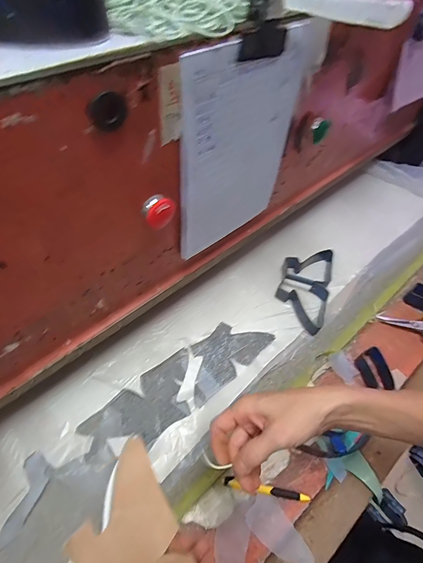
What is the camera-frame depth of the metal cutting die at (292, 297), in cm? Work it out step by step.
Edge pixels: (327, 249), (311, 336)
True span across the line of sight ≈ 17.7 cm
Span in pixels = √((327 − 311)² + (336 − 249)²) = 88 px
Focal length ≈ 320 px
Distance from the camera = focal length × true span / span in pixels = 320 × 17.7 / 88 = 64.4 cm
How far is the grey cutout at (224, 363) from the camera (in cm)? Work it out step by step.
Edge pixels: (195, 399), (273, 334)
True span across the line of sight ≈ 17.7 cm
Span in pixels = √((273 − 195)² + (399 − 334)²) = 102 px
Distance from the camera = focal length × true span / span in pixels = 320 × 17.7 / 102 = 55.5 cm
